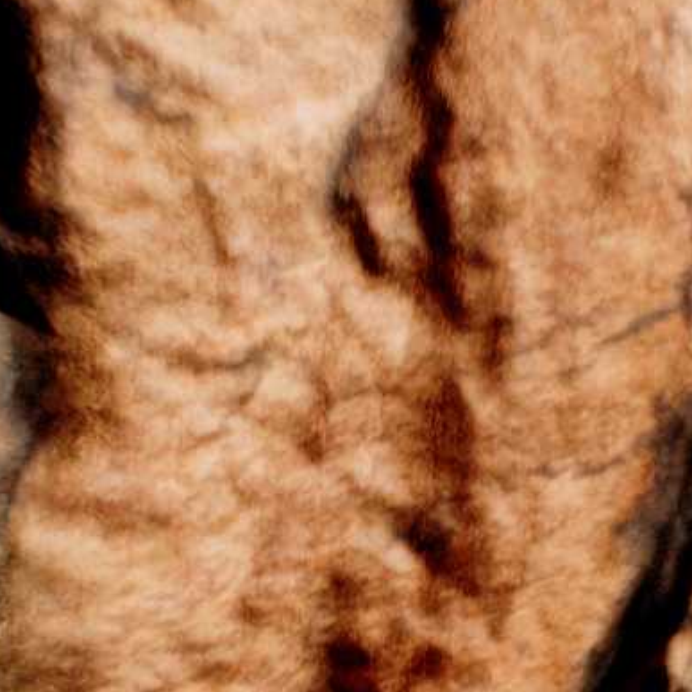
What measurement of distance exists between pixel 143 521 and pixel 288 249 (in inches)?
53.9

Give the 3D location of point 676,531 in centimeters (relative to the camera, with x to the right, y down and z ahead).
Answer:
(238, 135, 395)

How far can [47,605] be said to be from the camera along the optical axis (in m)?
2.43

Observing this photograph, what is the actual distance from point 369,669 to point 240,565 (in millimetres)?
1270

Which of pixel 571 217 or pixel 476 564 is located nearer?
pixel 571 217

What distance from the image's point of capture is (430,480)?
3.22 m

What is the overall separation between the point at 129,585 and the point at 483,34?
9.91 ft

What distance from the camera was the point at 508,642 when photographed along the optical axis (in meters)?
3.68

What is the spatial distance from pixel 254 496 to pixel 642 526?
2.78 m

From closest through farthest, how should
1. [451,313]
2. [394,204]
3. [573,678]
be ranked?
[394,204] → [451,313] → [573,678]

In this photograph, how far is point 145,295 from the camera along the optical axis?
7.54 ft

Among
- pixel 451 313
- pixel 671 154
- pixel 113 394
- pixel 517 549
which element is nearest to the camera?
pixel 113 394

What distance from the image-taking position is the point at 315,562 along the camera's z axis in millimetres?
3049

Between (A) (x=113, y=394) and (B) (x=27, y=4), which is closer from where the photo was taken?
(B) (x=27, y=4)

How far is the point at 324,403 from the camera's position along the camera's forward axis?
2.83 metres

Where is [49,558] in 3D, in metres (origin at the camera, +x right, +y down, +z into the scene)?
(-1.27, 0.92, 2.38)

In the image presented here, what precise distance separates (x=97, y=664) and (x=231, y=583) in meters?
0.71

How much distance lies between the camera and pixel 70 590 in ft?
8.07

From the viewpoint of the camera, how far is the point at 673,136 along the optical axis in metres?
3.24

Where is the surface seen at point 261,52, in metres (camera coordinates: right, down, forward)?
(-0.32, -1.10, 2.33)

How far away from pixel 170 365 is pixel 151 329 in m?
0.17

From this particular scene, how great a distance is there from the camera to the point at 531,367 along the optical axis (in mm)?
3263

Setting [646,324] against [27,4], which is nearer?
[27,4]
